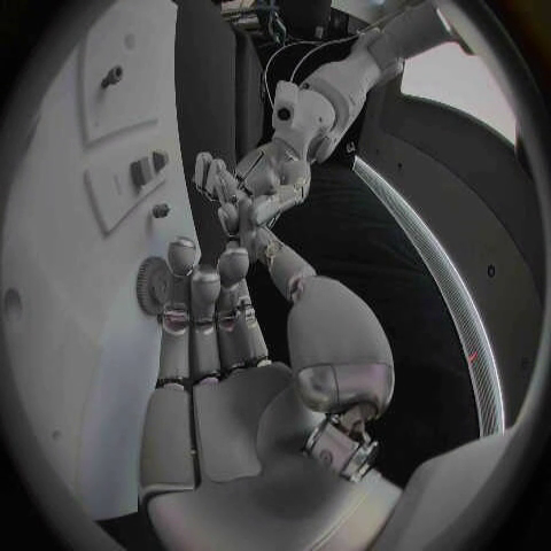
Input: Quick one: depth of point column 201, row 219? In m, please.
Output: Somewhere near 0.33 m.
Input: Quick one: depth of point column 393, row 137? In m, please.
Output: Somewhere near 1.29 m.
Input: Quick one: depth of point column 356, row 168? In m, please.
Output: Somewhere near 2.13 m.
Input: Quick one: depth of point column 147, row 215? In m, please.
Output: Somewhere near 0.15 m.
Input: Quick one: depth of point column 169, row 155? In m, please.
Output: Somewhere near 0.17 m.
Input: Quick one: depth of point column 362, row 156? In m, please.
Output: Somewhere near 1.93 m.
